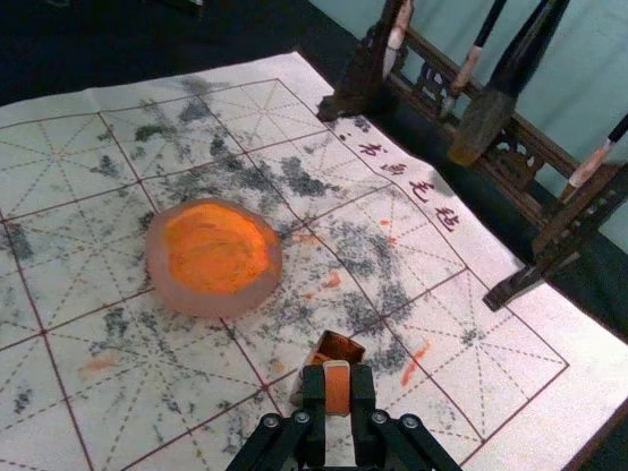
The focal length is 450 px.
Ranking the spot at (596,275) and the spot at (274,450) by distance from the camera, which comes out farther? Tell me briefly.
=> The spot at (596,275) is farther.
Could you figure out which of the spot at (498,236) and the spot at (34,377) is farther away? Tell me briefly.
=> the spot at (498,236)
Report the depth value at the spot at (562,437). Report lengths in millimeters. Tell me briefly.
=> The camera is 284 millimetres from the spot at (562,437).
